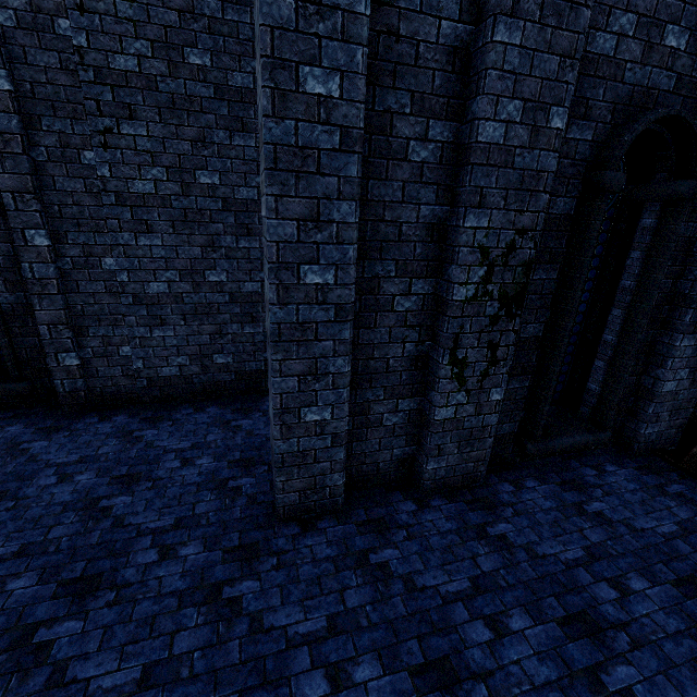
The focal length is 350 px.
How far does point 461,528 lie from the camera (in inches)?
165

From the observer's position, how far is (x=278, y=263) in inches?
122

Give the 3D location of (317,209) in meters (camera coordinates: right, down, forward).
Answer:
(-0.27, -1.21, 3.04)

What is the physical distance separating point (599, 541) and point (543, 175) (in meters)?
4.18

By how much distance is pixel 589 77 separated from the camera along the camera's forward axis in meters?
3.58

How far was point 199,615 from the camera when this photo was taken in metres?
3.16

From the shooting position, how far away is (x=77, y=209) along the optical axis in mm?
5223

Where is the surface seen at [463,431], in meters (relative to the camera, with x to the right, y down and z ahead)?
(1.47, 1.07, 4.46)

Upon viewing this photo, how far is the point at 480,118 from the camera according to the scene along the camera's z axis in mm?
3160

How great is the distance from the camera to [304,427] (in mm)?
3787

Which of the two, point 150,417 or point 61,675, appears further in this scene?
point 150,417

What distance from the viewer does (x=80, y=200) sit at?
519cm

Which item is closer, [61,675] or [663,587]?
[61,675]

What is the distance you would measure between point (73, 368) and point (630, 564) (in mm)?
8297

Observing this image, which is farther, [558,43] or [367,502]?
[367,502]

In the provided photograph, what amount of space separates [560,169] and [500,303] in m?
1.60

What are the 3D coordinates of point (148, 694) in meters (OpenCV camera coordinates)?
(-1.51, 2.61, 2.63)

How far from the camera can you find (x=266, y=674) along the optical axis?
2.78 meters

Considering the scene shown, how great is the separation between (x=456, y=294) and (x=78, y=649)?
15.2 ft

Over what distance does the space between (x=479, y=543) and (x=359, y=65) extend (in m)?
4.86

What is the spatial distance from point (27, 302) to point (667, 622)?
9149mm

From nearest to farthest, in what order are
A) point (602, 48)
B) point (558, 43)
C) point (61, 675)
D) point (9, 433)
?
1. point (61, 675)
2. point (558, 43)
3. point (602, 48)
4. point (9, 433)

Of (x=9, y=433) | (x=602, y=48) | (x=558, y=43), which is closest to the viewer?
(x=558, y=43)
